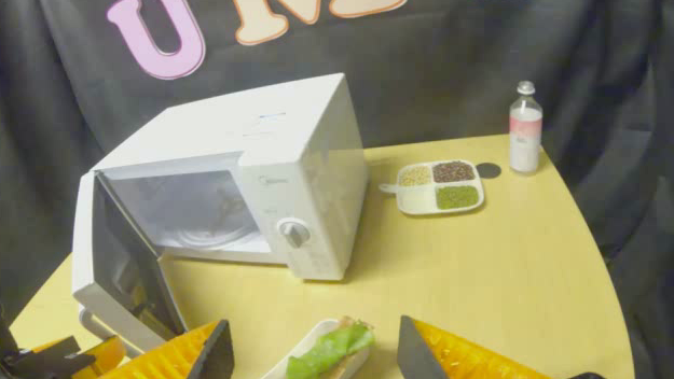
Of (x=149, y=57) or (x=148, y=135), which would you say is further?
(x=149, y=57)

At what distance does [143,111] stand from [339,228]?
69.3cm

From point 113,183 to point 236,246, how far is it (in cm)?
25.9

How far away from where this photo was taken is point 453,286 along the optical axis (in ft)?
1.445

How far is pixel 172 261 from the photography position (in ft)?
2.040

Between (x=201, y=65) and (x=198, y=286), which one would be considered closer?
(x=198, y=286)

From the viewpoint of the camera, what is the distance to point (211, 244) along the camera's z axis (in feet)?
1.901

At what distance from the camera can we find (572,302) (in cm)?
35.0

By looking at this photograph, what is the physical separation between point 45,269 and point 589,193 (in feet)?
5.566

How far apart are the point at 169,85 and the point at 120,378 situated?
0.838m

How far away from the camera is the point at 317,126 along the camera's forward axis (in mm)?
426

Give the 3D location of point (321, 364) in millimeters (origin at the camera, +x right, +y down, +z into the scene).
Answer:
(-11, 187, 285)

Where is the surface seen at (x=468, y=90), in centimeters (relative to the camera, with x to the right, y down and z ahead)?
(28.0, -23.3, 66.3)

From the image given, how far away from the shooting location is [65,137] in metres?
0.846

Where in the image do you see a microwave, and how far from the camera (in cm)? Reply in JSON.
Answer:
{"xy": [279, 164], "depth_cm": 37.6}

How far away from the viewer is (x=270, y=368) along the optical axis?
1.273 ft

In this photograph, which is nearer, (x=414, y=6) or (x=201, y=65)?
(x=414, y=6)

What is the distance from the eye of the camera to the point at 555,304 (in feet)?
1.176
